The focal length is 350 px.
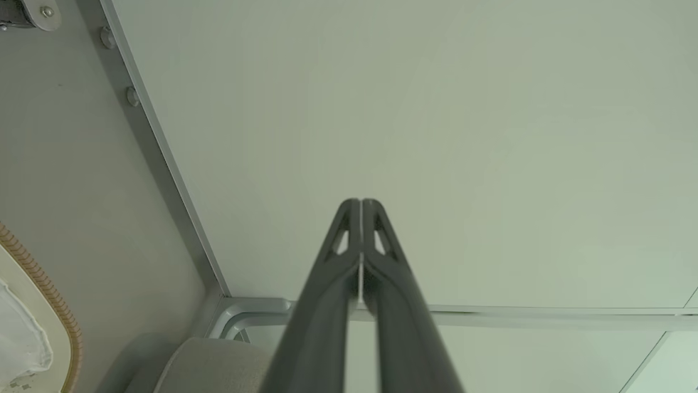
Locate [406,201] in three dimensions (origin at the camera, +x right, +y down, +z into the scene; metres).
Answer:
(0.120, 0.009, 0.708)

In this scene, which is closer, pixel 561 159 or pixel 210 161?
pixel 561 159

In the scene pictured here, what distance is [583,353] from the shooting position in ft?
3.075

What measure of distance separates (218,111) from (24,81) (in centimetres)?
27.7

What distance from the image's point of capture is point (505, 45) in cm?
50.5

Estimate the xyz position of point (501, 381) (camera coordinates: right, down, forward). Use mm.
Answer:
(476, 574, 1062)

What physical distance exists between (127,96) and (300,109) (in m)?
0.368

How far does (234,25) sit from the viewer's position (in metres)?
0.538

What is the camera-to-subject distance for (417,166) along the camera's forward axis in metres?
0.654

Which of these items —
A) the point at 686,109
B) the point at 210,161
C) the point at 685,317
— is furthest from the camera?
the point at 685,317

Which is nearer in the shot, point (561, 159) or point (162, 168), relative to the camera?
point (561, 159)

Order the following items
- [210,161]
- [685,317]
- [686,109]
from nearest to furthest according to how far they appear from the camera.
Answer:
1. [686,109]
2. [210,161]
3. [685,317]

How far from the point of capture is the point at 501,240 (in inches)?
28.78

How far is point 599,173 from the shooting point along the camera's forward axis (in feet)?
1.974

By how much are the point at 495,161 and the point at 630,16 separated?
0.278m

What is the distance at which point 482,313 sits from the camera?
0.875 m

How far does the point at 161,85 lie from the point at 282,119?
0.732 ft

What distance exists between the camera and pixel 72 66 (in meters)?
0.556

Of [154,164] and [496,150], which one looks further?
[154,164]

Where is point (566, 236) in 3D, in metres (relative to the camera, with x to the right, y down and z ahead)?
(0.446, 0.080, 0.696)

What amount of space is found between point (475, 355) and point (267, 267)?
25.45 inches

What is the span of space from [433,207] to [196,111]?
19.50 inches

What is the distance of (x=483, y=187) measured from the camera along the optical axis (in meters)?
0.660
